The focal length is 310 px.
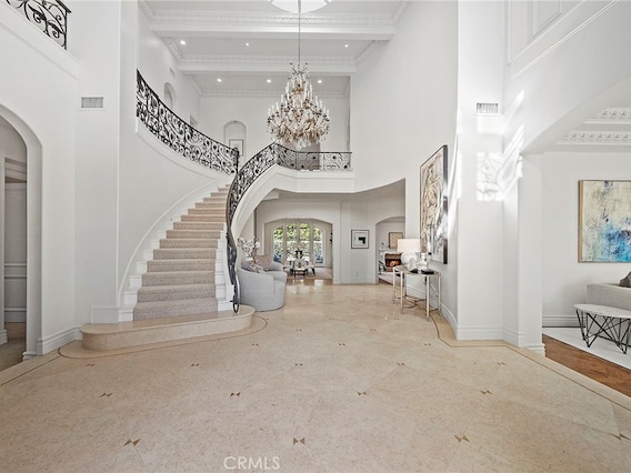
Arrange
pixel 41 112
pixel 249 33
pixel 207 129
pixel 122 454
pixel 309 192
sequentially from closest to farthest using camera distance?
pixel 122 454 < pixel 41 112 < pixel 249 33 < pixel 309 192 < pixel 207 129

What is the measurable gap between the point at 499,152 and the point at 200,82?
10.5m

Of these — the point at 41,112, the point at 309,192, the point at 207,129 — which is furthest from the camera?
the point at 207,129

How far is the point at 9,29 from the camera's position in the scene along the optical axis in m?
3.25

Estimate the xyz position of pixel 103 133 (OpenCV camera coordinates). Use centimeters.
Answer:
(-304, -147, 432)

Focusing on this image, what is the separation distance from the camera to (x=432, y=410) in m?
2.67

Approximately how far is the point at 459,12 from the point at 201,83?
9457mm

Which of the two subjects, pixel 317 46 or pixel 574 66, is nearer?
pixel 574 66

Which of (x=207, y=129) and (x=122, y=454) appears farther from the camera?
(x=207, y=129)

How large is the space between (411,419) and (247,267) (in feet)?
17.2

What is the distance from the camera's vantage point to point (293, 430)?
2.35m

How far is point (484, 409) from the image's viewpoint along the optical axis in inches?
107

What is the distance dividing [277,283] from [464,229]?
3.66 meters

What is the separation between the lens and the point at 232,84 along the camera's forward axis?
451 inches

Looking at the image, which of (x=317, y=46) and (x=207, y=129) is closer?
(x=317, y=46)

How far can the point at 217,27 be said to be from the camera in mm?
7744

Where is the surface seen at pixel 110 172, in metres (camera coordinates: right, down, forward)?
(-2.95, -0.92, 4.33)

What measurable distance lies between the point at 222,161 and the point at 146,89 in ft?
12.6

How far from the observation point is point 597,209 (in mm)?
5780

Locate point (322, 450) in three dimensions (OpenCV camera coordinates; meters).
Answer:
(0.05, 1.48, 2.15)

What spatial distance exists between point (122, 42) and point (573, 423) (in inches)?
272

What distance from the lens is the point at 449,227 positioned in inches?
199

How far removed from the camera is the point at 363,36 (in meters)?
8.05
